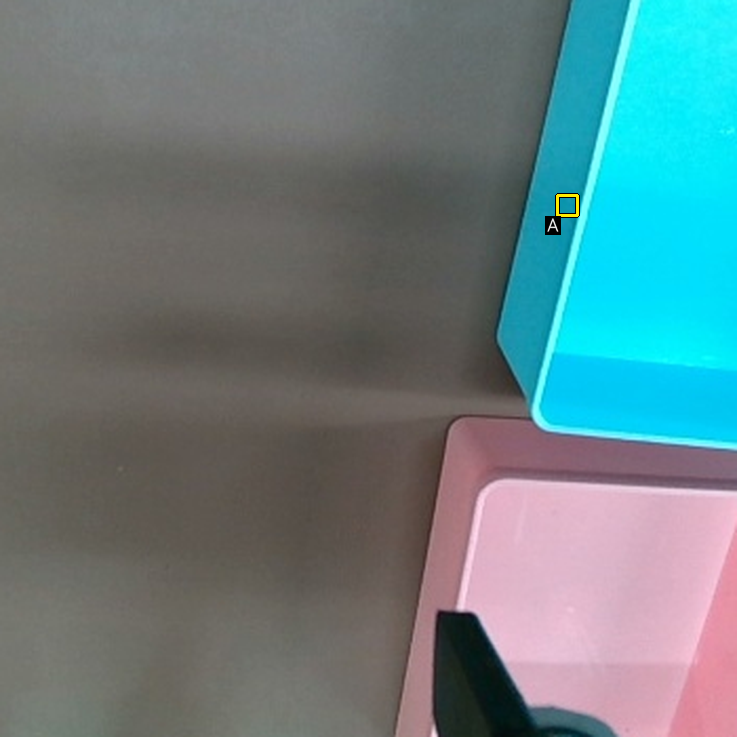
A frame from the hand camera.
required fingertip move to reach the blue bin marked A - 17.6 centimetres right, then 9.6 centimetres up, then 27.2 centimetres forward
